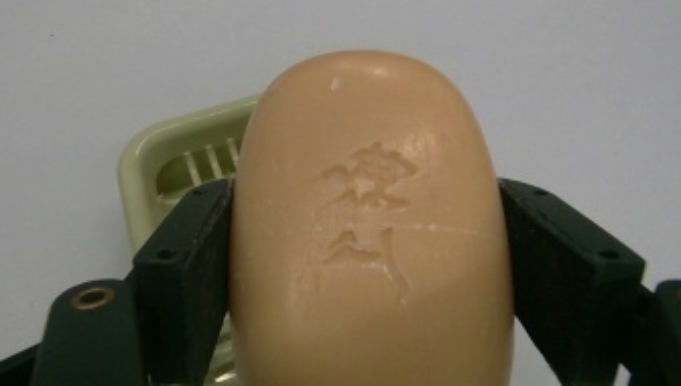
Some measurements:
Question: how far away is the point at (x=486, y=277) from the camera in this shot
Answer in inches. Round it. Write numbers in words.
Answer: three inches

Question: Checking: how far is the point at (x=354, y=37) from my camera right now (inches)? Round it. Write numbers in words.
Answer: nine inches

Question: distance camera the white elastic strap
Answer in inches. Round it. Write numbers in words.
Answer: no white elastic strap in view

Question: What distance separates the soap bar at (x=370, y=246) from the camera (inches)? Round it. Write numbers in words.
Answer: three inches

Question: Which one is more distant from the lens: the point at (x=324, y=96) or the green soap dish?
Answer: the green soap dish

